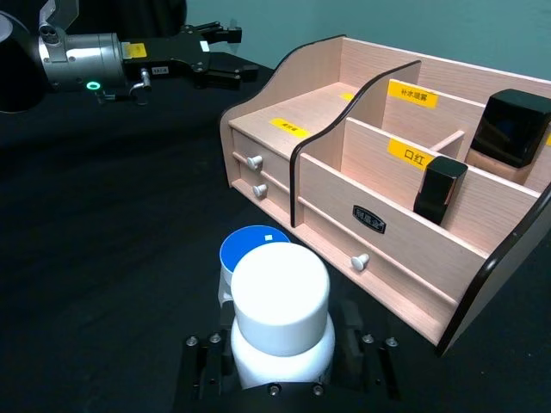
I need to know which of the taller black-capped bottle at (x=507, y=130) and the broad rounded white cap at (x=281, y=302) is farther from the camera. -> The taller black-capped bottle.
Report the depth value at the small black tube at (x=438, y=190). In cm, please. -> About 21.1 centimetres.
How far is point (x=89, y=117) from where the picture was taken? In cm, please. -> About 58.0 centimetres.
How far away does point (x=437, y=203) sit from the point where this was shot? In cm, please. -> About 21.6 centimetres.
